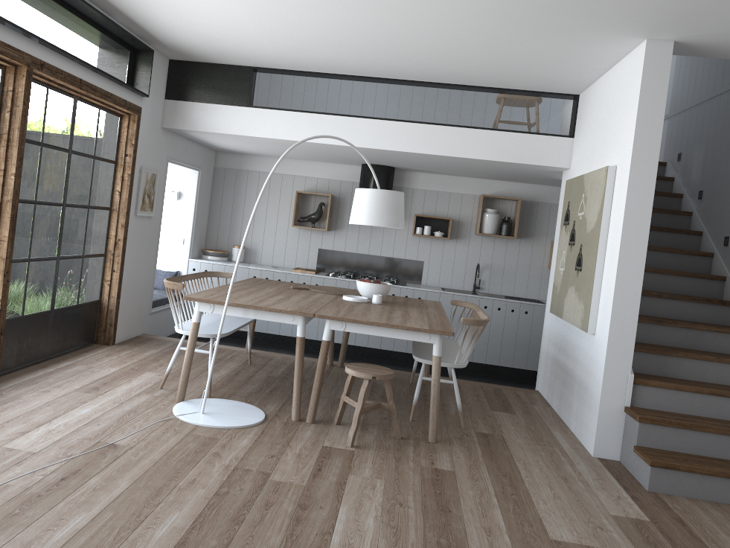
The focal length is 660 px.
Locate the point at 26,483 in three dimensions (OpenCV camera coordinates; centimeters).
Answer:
(-157, 97, 302)

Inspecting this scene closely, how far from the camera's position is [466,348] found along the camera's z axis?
5.32 m

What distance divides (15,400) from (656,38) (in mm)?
4831

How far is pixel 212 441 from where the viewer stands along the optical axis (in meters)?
3.91

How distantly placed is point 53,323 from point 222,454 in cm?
239

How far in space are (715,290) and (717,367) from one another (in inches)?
39.8

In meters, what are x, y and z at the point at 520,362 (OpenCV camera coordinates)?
(1.78, 1.01, 7.74)

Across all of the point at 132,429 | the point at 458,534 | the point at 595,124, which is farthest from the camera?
the point at 595,124

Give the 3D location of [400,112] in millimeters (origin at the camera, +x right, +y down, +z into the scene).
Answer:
(346, -1592, 6426)

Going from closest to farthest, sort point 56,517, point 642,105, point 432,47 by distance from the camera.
1. point 56,517
2. point 642,105
3. point 432,47

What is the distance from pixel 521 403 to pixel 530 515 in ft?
8.15

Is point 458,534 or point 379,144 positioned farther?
point 379,144

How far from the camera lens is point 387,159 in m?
7.24

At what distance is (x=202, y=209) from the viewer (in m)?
8.17

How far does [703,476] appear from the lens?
13.4 ft

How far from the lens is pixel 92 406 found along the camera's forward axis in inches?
167

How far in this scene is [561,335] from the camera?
19.4ft

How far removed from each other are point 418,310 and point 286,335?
2.89 meters

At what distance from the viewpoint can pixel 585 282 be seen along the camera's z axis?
201 inches

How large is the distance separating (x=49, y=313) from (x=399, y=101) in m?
3.72

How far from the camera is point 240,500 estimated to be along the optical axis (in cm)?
317

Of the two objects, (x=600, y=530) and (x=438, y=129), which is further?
(x=438, y=129)

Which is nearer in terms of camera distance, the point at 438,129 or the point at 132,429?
the point at 132,429
